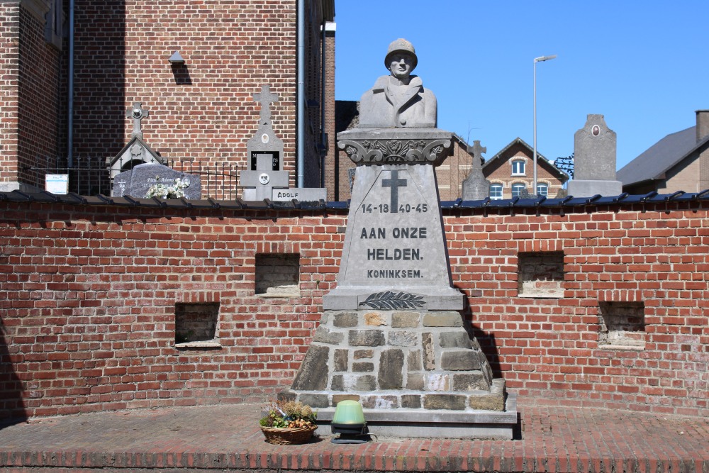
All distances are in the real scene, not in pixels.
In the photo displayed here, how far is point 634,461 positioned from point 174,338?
6.14 m

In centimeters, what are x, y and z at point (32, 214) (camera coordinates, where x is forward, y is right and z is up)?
(1047, -393, 27)

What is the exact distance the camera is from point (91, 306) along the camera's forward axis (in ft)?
35.7

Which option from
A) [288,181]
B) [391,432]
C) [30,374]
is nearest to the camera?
[391,432]

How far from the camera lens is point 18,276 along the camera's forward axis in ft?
34.0

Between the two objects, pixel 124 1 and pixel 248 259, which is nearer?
pixel 248 259

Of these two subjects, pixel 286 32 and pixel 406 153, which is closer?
pixel 406 153

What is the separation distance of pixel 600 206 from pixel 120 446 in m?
6.53

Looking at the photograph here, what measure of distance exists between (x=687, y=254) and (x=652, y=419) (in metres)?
2.07

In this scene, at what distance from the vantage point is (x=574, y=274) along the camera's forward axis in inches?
440

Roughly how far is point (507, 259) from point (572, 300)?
99 cm

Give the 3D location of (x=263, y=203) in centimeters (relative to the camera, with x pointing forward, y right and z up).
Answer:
(1170, -124, 45)

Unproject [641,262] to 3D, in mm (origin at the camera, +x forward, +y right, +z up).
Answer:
(10805, 3620, -330)

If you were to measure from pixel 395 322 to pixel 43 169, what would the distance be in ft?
30.2

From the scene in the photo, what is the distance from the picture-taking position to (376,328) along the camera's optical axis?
920 cm

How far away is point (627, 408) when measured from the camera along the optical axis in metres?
10.8

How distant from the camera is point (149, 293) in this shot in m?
11.2

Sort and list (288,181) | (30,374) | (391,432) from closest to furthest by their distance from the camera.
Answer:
(391,432)
(30,374)
(288,181)

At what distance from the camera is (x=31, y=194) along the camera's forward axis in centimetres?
1035

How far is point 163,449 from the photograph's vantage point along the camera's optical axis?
8227 millimetres

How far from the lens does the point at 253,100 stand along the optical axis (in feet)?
58.4

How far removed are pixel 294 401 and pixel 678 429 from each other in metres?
4.31

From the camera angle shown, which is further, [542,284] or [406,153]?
[542,284]
